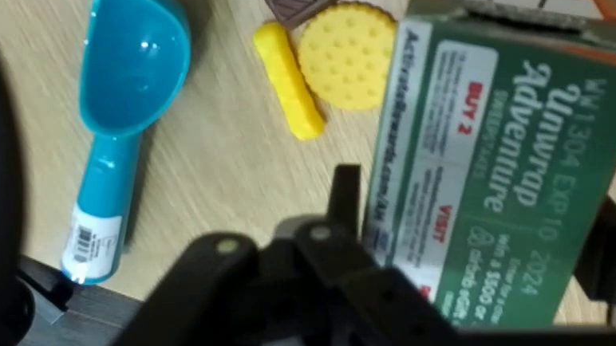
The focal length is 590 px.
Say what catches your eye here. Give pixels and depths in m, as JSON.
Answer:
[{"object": "table", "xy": [220, 186], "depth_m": 0.303}]

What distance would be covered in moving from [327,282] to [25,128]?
266 millimetres

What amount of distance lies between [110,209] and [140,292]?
8.6 centimetres

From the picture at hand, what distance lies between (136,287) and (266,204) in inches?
4.40

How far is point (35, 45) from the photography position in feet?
0.945

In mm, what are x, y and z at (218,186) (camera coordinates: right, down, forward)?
(-45, 7, 303)

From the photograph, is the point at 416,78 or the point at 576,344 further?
the point at 416,78

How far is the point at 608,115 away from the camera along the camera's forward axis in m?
0.110

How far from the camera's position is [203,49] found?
264 mm

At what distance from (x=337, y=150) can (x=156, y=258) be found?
0.134 metres

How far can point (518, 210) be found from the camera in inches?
4.93

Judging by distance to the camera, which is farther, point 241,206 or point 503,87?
point 241,206

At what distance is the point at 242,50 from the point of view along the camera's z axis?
0.850 ft

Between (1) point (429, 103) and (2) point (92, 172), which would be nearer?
(1) point (429, 103)

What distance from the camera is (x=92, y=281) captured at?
1.070ft

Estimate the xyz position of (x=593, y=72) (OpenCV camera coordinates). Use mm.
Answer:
(54, -19, 106)

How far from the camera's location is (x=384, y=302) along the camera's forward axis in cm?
9.5

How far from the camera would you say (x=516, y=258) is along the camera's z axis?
13.1cm
